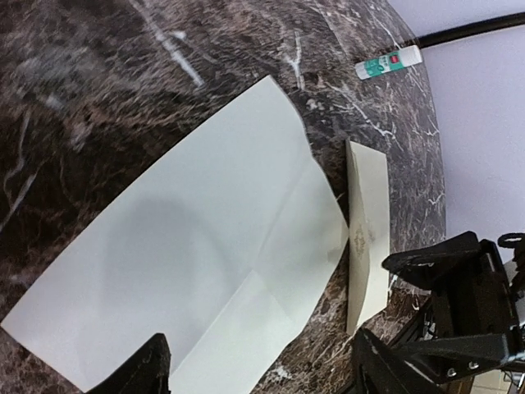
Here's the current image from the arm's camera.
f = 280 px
To set a block down between the envelope at (214, 254) and the green glue stick at (399, 59) in the image, which side of the envelope at (214, 254) should it go on, right or left? right
If the picture were rotated 90 degrees clockwise, would the green glue stick at (399, 59) appear above or below the envelope at (214, 254)? below
Imagine walking toward the camera from a point far beyond both objects along its line of sight. Which would you reach second, the green glue stick at (399, 59) or the envelope at (214, 254)? the envelope
If the image is covered over from the top downward, is the envelope at (214, 254) hidden before the green glue stick at (399, 59)? no
